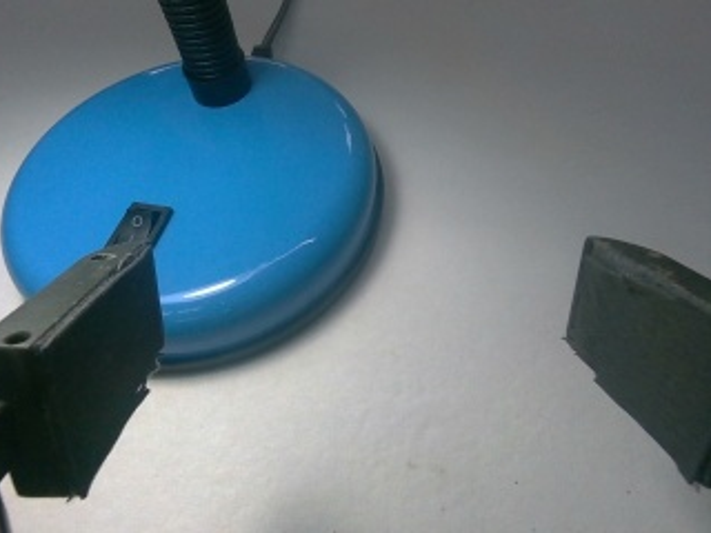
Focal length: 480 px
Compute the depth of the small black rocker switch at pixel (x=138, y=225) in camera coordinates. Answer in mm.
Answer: 148
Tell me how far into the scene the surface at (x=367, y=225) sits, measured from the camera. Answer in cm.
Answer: 16.5
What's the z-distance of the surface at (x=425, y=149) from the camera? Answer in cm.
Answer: 19.9
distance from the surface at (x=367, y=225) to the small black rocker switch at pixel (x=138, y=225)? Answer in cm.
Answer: 7.4
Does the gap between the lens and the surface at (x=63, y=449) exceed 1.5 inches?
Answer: yep
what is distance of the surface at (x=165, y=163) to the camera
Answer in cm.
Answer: 16.6
